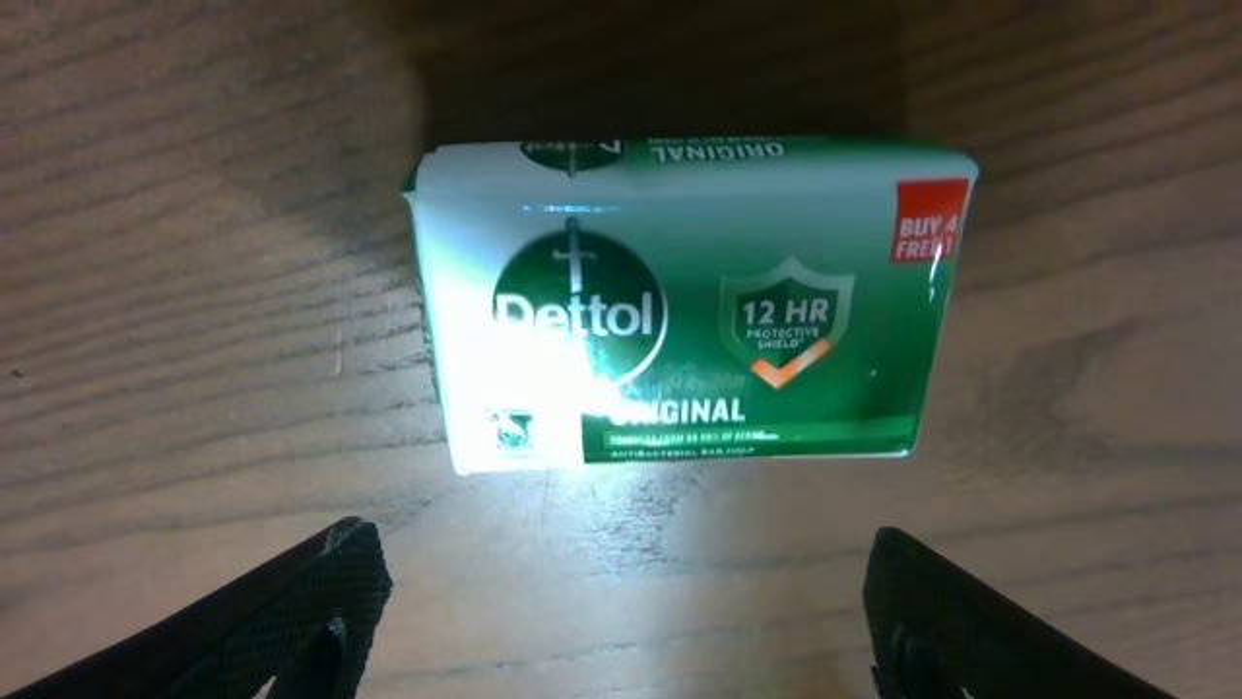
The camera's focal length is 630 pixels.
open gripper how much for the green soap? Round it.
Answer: About 6 centimeters, judging by the image.
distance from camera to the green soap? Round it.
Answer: It's about 10 centimeters away.
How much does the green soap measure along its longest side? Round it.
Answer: It's 9 centimeters long.
